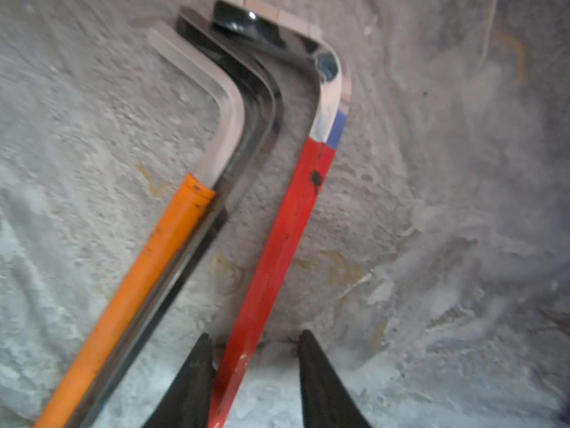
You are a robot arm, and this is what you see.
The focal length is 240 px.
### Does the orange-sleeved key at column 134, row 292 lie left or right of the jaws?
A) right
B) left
B)

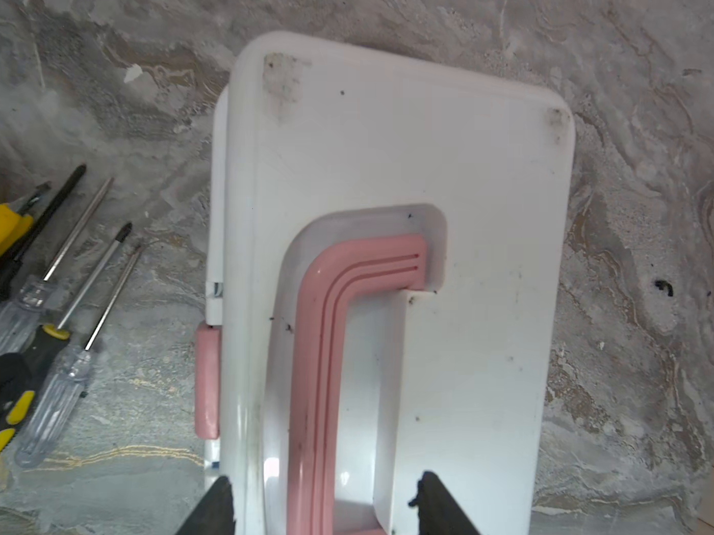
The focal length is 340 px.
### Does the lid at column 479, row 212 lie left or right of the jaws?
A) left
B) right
B)

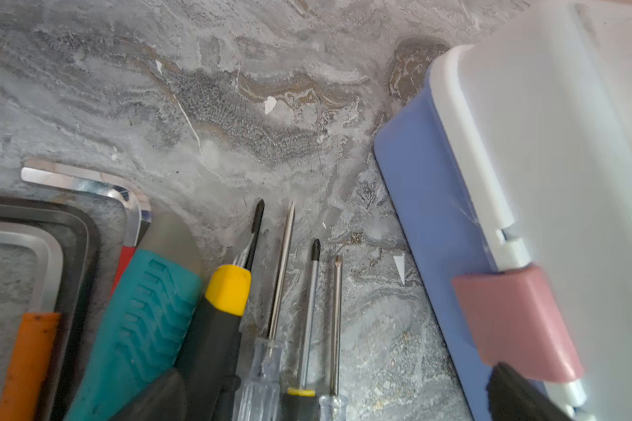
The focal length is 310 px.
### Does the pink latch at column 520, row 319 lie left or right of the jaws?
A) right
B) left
A)

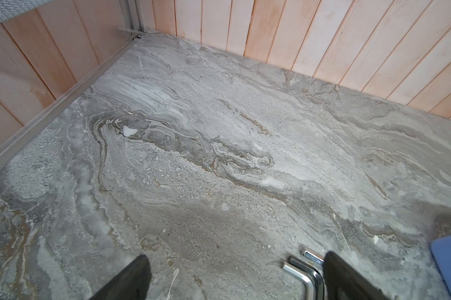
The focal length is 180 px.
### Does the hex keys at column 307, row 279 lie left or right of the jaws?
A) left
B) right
B)

